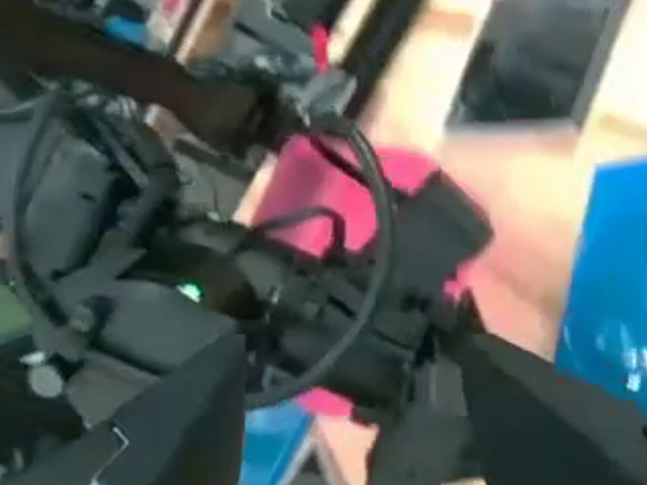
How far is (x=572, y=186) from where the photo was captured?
40.8 centimetres

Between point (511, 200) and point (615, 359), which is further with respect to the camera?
point (511, 200)

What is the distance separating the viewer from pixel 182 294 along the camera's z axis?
21.8 cm

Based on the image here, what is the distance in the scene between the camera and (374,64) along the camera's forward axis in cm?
67.7

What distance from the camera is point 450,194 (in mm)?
277

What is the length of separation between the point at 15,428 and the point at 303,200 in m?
2.983

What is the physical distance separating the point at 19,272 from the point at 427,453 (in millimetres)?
181

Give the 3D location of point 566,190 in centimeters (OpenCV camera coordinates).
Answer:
(14.8, -3.2, 41.0)

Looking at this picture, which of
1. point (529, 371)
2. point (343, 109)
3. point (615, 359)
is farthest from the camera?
point (343, 109)

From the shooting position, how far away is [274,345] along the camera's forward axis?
284 mm

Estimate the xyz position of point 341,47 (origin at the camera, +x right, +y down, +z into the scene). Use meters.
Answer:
(0.021, -0.230, 0.791)

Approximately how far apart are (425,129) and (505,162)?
117mm

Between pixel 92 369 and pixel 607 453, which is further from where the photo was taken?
pixel 92 369

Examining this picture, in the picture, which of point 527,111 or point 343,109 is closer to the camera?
point 527,111

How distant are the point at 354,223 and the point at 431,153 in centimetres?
9.7

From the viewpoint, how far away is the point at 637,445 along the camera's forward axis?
6.9 centimetres

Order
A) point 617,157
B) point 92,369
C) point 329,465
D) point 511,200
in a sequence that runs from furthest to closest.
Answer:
point 329,465, point 511,200, point 617,157, point 92,369

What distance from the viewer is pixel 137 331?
0.217 meters

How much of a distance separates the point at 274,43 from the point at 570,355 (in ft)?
5.618

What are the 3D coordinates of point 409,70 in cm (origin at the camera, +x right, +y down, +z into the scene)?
(8.1, -16.3, 63.5)

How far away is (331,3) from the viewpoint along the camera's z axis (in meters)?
2.013

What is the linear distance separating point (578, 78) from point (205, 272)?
0.293 m

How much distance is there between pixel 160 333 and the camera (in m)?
0.216
